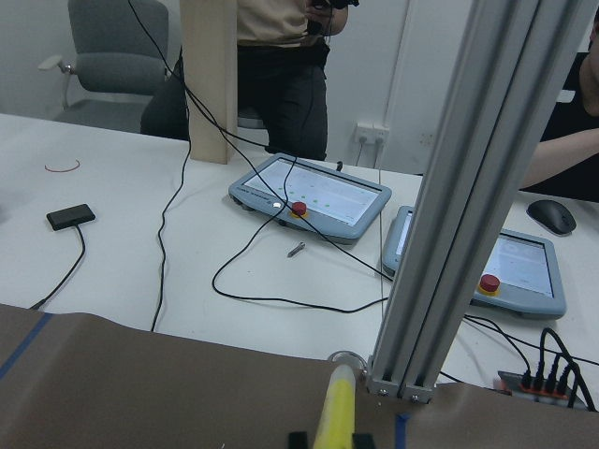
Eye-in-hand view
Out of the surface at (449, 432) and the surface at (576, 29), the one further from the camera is the surface at (449, 432).
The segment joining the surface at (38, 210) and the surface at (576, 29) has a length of 836 millimeters.
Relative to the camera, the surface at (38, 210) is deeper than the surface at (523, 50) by 518 millimeters.
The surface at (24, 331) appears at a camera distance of 469 millimeters.
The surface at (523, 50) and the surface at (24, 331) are 531 millimeters apart.
